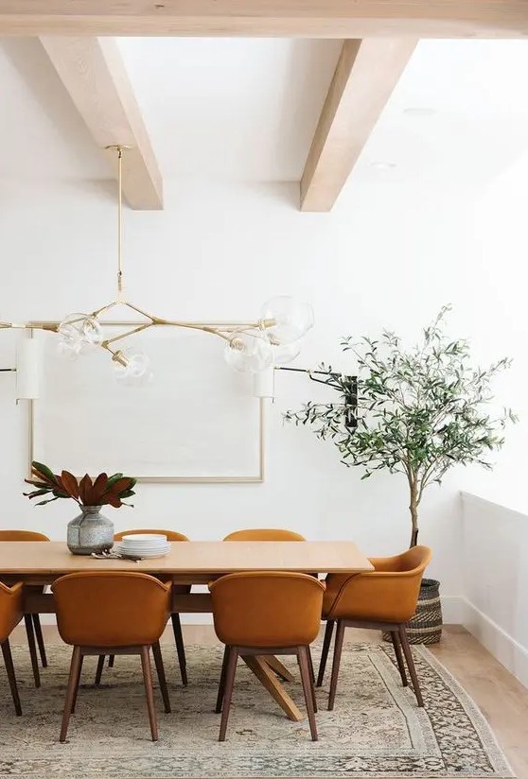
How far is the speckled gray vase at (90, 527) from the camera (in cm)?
456.6
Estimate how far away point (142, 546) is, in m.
4.461
